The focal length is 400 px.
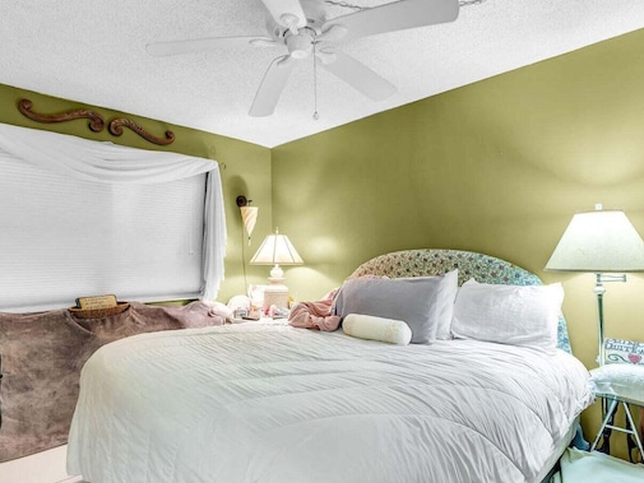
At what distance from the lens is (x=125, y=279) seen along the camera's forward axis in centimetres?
335

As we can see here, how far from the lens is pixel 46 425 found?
2574 mm

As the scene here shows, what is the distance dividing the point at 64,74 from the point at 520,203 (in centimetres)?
312

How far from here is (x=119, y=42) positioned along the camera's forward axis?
7.37 ft

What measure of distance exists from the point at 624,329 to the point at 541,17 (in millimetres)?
1724

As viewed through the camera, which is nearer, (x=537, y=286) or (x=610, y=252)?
(x=610, y=252)

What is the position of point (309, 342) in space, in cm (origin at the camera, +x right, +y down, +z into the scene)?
(-7, 55, 217)

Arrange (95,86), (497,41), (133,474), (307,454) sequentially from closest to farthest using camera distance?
1. (307,454)
2. (133,474)
3. (497,41)
4. (95,86)

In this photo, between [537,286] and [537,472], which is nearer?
[537,472]

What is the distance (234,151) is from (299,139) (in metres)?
0.68

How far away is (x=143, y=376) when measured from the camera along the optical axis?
1.57m

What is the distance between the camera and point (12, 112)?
278 cm

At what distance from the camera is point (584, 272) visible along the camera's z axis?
86.8 inches

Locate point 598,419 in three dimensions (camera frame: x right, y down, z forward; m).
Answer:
(1.57, 1.02, 2.37)

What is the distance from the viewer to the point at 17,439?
8.02 feet

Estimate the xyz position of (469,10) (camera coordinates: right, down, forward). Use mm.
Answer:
(725, -1139, 2077)

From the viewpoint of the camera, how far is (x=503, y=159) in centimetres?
280

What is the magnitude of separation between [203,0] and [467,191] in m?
2.07

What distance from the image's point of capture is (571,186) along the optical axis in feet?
8.26

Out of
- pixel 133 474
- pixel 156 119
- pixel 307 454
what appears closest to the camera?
pixel 307 454

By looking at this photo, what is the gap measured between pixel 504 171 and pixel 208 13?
206cm

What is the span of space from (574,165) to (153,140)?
319 centimetres

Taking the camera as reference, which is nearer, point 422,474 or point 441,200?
point 422,474
